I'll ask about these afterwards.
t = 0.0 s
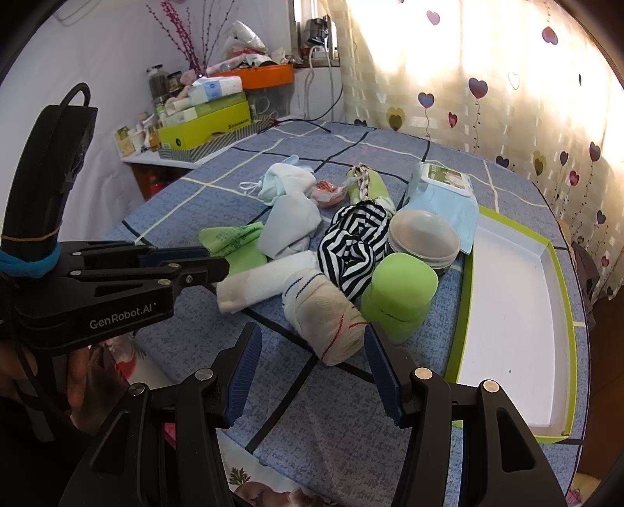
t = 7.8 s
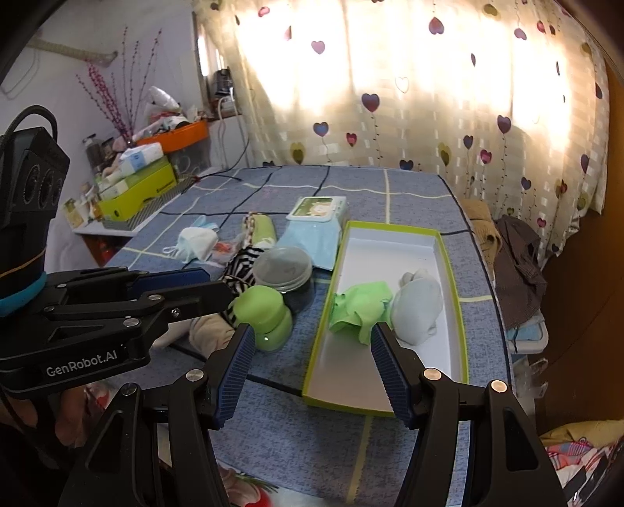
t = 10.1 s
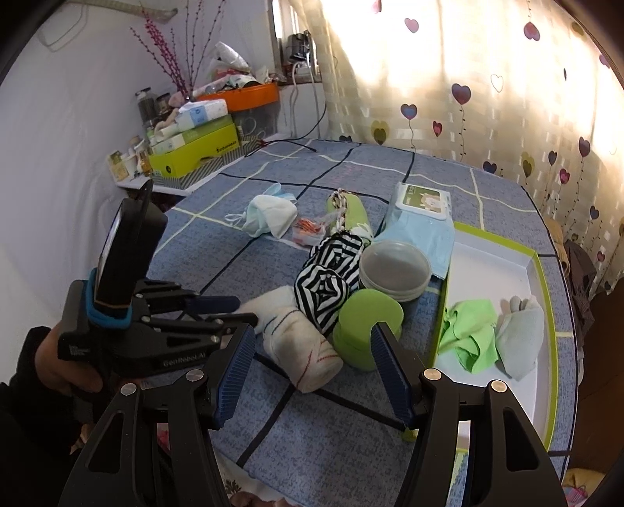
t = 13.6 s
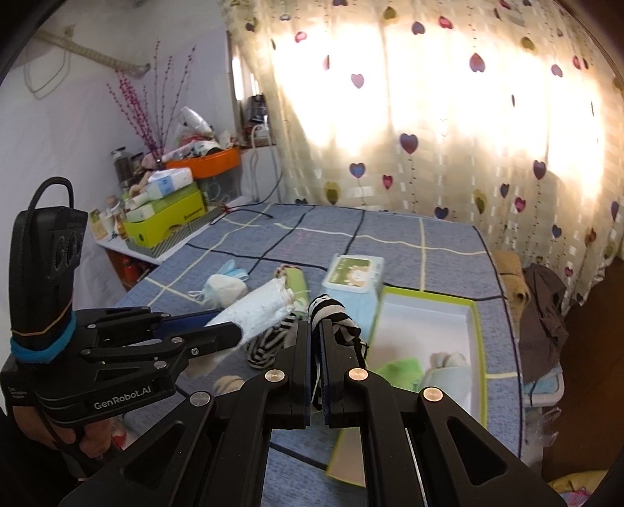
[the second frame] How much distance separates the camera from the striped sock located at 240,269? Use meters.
The striped sock located at 240,269 is at a depth of 0.329 m.
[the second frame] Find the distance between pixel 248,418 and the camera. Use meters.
The camera sees pixel 248,418 at a depth of 0.197 m.
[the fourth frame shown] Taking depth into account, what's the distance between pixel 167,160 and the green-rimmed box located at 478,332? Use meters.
The green-rimmed box located at 478,332 lies at a distance from pixel 167,160 of about 1.060 m.
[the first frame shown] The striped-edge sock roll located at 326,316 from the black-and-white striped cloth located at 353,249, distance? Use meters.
Taking depth into account, the striped-edge sock roll located at 326,316 and the black-and-white striped cloth located at 353,249 are 0.077 m apart.
